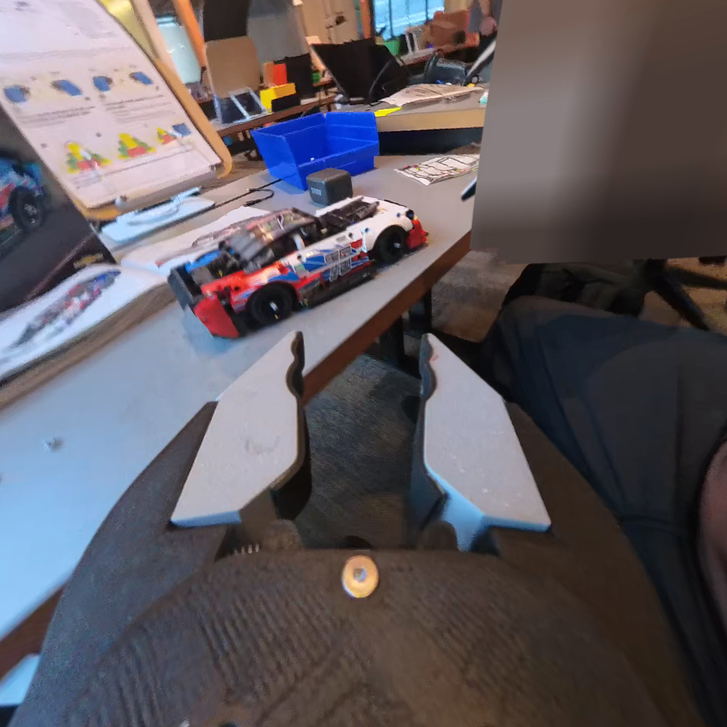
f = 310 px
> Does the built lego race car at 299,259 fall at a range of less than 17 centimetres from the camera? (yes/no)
No
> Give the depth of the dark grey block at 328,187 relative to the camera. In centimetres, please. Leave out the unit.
54.5
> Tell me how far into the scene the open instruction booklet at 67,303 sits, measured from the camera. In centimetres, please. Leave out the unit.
39.9
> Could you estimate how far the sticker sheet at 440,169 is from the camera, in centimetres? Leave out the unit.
62.5
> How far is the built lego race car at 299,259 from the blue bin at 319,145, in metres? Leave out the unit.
0.765
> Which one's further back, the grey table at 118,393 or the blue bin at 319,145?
blue bin
